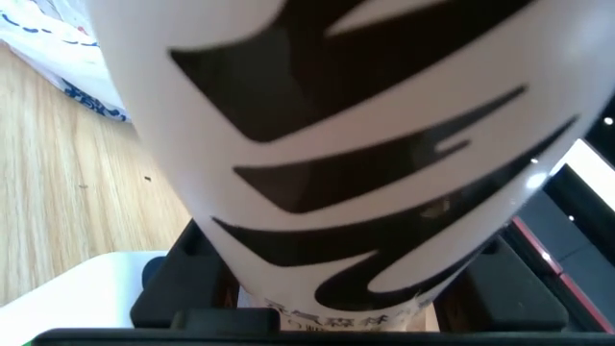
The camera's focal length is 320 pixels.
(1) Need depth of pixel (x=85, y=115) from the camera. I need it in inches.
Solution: 8.9 inches
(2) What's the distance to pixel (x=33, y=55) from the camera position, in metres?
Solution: 0.191 metres
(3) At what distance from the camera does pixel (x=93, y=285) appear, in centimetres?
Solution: 9.9 centimetres
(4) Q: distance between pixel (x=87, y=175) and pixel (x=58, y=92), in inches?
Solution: 2.7 inches
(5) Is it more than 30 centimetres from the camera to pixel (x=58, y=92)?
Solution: no
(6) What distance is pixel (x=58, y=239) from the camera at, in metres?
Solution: 0.154 metres
